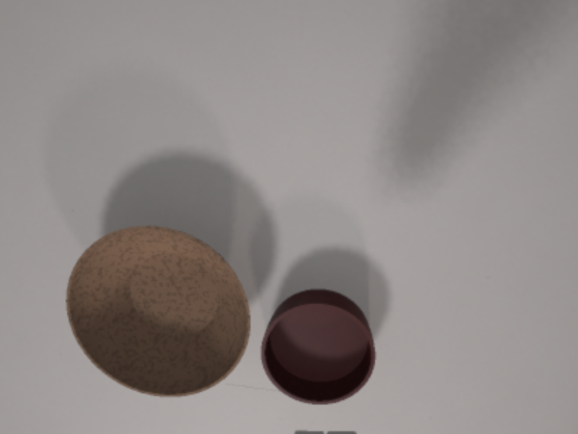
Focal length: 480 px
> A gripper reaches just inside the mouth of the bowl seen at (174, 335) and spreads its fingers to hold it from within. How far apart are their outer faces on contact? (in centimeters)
Roughly 8 centimetres
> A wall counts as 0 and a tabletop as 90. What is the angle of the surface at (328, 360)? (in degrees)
Roughly 90°
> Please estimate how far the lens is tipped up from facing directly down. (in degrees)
Roughly 15°
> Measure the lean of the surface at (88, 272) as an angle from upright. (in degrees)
Roughly 32°
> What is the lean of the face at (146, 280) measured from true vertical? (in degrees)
Roughly 90°
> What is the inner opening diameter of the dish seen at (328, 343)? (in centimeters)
Roughly 5 centimetres
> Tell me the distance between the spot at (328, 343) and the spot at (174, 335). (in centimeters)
Roughly 8 centimetres
